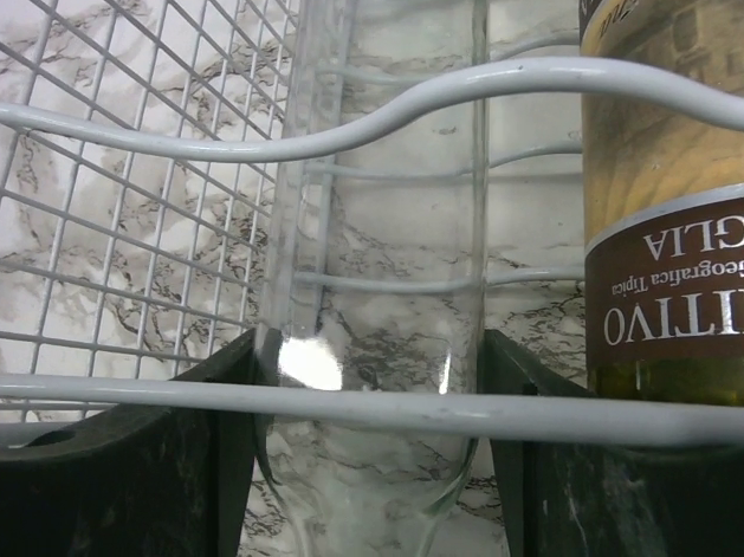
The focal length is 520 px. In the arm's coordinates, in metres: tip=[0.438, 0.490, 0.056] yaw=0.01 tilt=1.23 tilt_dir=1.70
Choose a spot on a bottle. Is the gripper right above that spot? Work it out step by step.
Bottle: at (741, 219)
Spot straight below the gripper: (376, 341)
Error right in the picture ≈ 0.082 m
Error up in the picture ≈ 0.005 m
Picture right, in the arm's axes = (cos(yaw), sin(yaw)) = (cos(0.01), sin(0.01)) = (1.000, 0.010)
Picture up, in the arm's axes = (-sin(yaw), cos(yaw)) = (-0.010, 1.000)
Move = error right * picture right + error up * picture up = 0.082 * (1.000, 0.010) + 0.005 * (-0.010, 1.000) = (0.082, 0.006) m
Goal = tip + move = (0.438, 0.490) + (0.082, 0.006) = (0.520, 0.496) m
Distance to move = sqrt(0.082^2 + 0.006^2) = 0.082 m
Lined up (within 0.02 m)? 0.082 >= 0.02, so no
